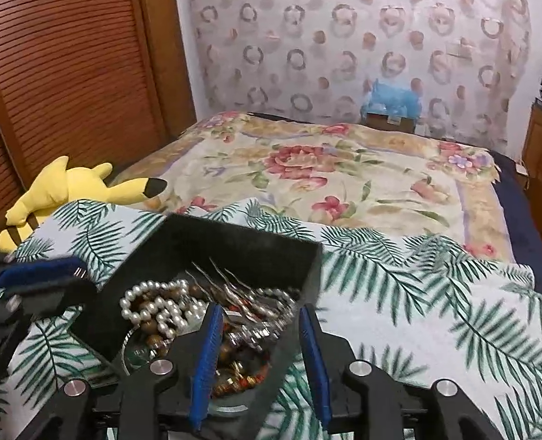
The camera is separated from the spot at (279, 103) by 78.9 in.
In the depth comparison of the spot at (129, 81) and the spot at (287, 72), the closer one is the spot at (129, 81).
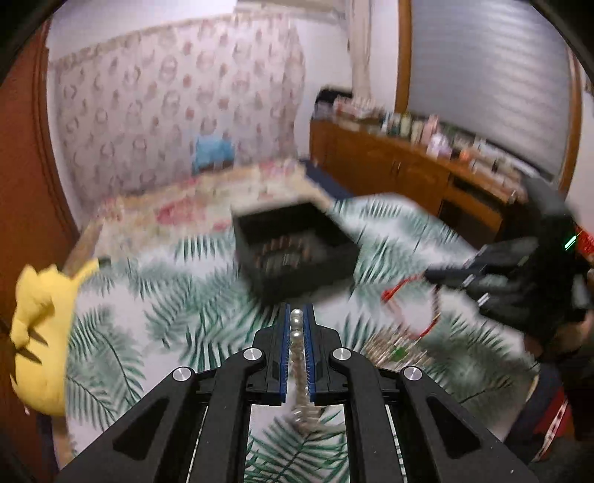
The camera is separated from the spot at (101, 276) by 10.8 in.
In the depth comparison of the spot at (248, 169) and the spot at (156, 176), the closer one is the spot at (248, 169).
